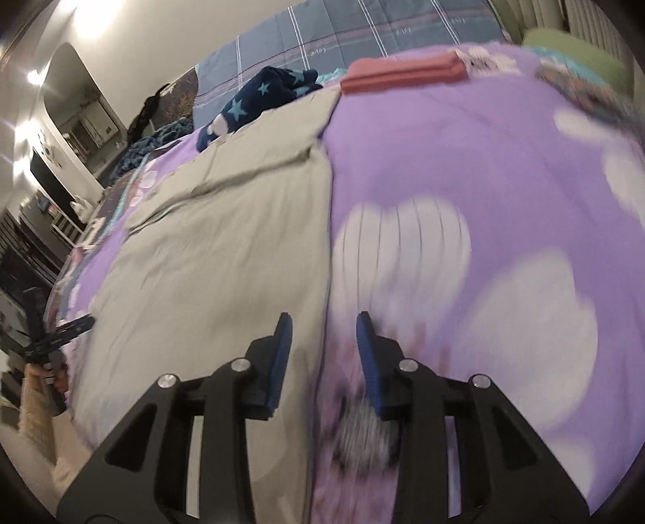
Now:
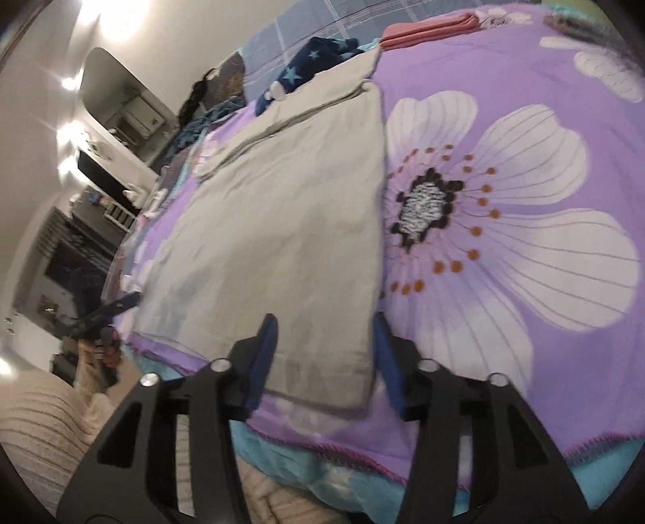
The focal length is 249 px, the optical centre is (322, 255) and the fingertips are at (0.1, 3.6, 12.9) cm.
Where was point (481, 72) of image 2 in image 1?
[479, 167]
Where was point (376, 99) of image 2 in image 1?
[324, 185]
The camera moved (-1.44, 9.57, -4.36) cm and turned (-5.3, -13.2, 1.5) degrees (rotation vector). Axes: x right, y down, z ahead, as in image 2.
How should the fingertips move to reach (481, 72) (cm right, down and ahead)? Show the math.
In image 1: (479, 167)
Lens distortion: too large to triangulate
Depth ≈ 14.5 cm
Right of the camera ≈ 14.6 cm
Down from the camera ≈ -17.0 cm
Offset = (right, down, depth) - fingertips = (14.6, -17.0, 14.5) - (0.1, 3.6, 12.9) = (14.5, -20.6, 1.6) cm
Between the fingers? no
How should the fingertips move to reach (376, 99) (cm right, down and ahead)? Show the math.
In image 1: (324, 185)
Lens distortion: too large to triangulate
Depth ≈ 22.0 cm
Right of the camera ≈ 5.6 cm
Down from the camera ≈ -16.4 cm
Offset = (right, down, depth) - fingertips = (5.6, -16.4, 22.0) - (0.1, 3.6, 12.9) = (5.5, -20.0, 9.1) cm
Between the fingers? no
